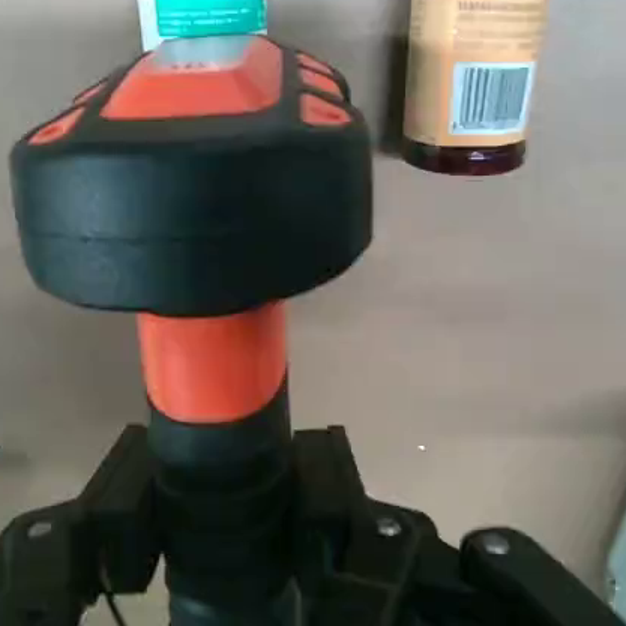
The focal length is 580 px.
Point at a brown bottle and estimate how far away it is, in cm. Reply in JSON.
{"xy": [479, 6], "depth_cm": 17.5}
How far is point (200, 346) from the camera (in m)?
0.096
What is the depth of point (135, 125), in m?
0.084
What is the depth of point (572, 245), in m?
0.250
